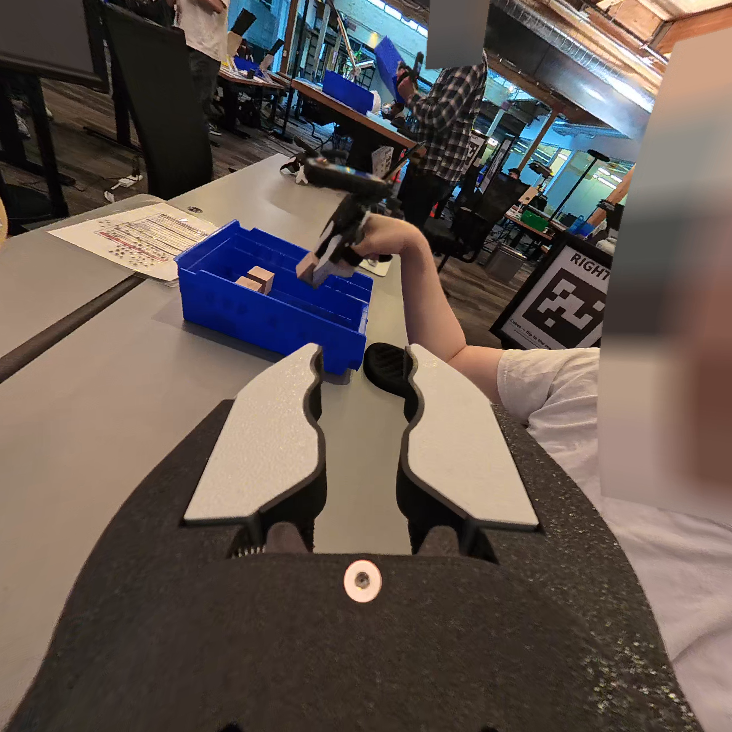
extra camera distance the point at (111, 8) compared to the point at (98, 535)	0.5 meters
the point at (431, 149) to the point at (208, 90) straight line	2.0 meters
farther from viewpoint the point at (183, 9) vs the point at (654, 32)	The point at (654, 32)
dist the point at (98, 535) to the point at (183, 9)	3.2 meters
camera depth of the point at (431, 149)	1.8 meters
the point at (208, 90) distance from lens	2.5 meters
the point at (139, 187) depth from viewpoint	2.2 meters
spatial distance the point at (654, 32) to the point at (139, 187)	7.0 meters
